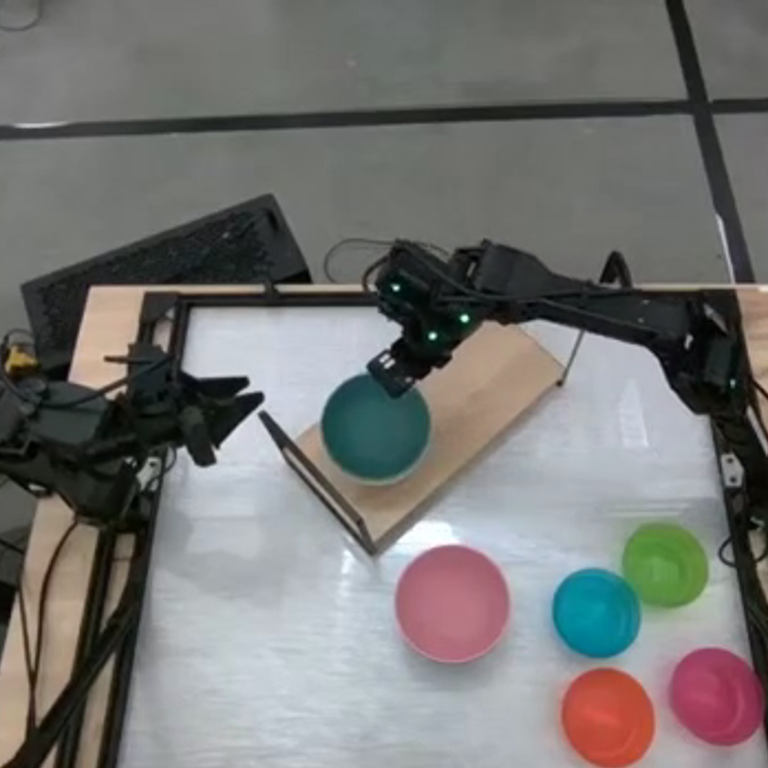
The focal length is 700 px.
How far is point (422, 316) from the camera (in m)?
0.84
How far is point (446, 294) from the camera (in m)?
0.77
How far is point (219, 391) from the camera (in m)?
0.81
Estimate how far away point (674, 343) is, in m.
0.71
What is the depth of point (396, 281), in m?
0.78
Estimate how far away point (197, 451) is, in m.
0.69
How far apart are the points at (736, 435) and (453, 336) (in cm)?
35.4
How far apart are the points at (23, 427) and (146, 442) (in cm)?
11.5
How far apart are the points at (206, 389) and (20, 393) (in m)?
0.18
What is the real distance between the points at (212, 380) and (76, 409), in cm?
18.4
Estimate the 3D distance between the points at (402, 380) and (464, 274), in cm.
14.9
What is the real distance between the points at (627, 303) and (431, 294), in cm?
21.1
